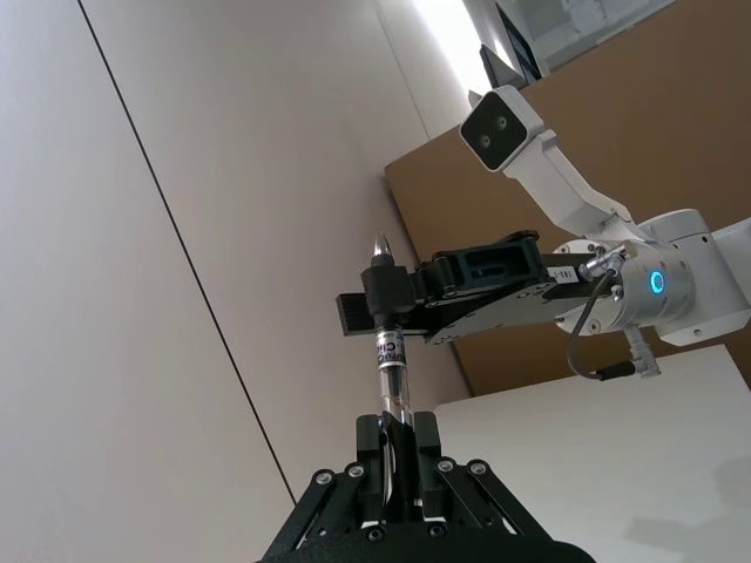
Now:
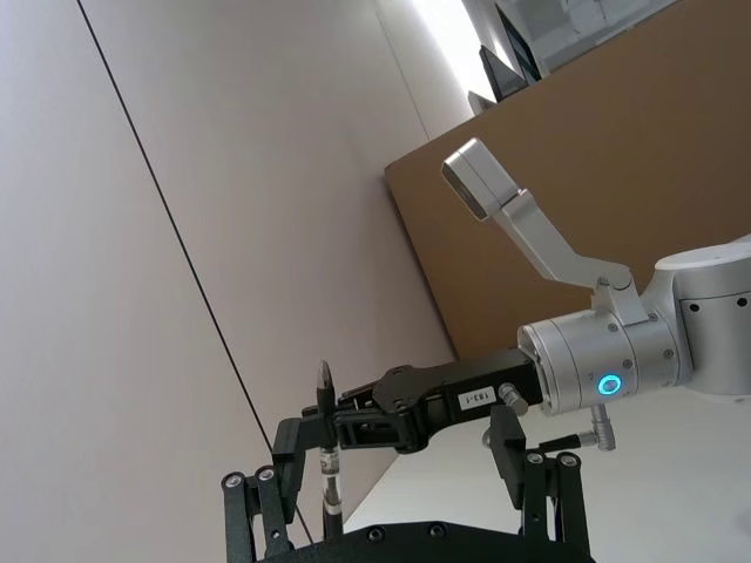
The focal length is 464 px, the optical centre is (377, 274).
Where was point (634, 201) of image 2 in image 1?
[634, 200]
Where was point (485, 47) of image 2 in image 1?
[485, 46]
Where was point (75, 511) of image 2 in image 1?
[75, 510]
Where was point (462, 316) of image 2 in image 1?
hidden
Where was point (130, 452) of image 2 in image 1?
[130, 450]
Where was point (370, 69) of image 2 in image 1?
[370, 69]
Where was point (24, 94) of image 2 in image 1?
[23, 93]
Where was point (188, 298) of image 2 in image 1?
[188, 297]
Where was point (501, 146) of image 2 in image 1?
hidden
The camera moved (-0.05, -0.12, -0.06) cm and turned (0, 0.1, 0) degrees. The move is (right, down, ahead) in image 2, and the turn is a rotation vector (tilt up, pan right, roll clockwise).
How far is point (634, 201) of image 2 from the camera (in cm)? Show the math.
Same point in image 1: (634, 200)
Lens distortion: small
With the camera's turn undone = (634, 200) rotated by (0, -0.1, 0) degrees = (633, 200)
Disparity in x = 633 - 634 = -1 px, too small to triangulate
Depth ≈ 81.4 cm
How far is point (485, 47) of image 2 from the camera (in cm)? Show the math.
Same point in image 1: (485, 46)
Lens distortion: small
With the camera's turn undone = (485, 46) rotated by (0, -0.1, 0) degrees = (484, 46)
Disparity in x = 484 - 485 = -1 px, too small to triangulate
Depth ≈ 230.4 cm
